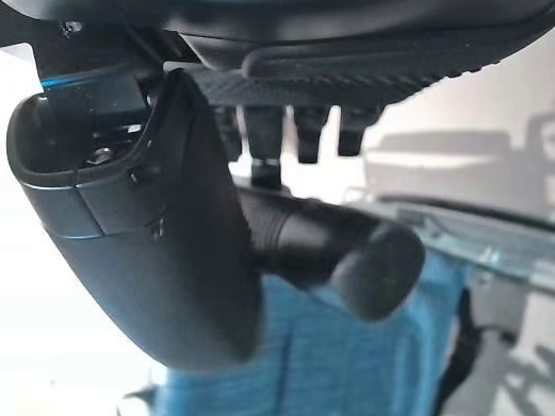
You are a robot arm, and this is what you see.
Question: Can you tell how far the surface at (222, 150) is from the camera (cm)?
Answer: 7.2 centimeters

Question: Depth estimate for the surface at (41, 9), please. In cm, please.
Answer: 4.8 centimeters

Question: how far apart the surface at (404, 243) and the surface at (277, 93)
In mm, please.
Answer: 53 millimeters

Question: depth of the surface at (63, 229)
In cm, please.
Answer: 6.0 centimeters

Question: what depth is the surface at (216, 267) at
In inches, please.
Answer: 3.0 inches

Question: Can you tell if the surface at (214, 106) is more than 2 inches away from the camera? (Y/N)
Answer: Y

